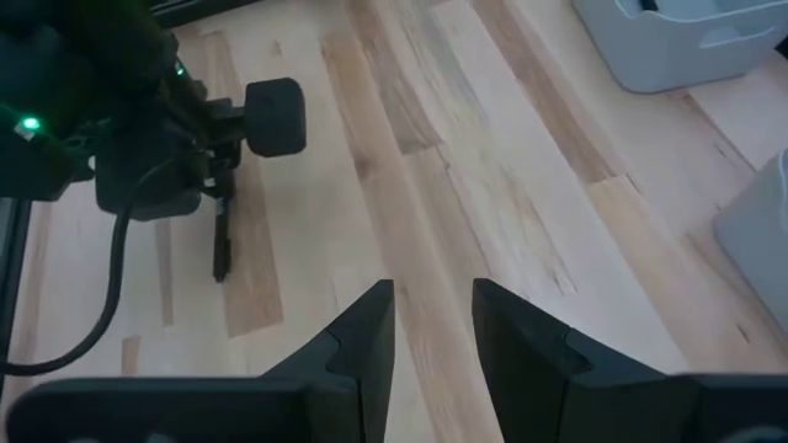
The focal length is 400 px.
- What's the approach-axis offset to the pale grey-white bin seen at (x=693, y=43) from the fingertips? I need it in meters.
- 0.238 meters
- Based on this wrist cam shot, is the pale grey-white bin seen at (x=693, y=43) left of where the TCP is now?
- Nope
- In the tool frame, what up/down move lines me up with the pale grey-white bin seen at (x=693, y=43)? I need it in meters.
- Up 0.079 meters
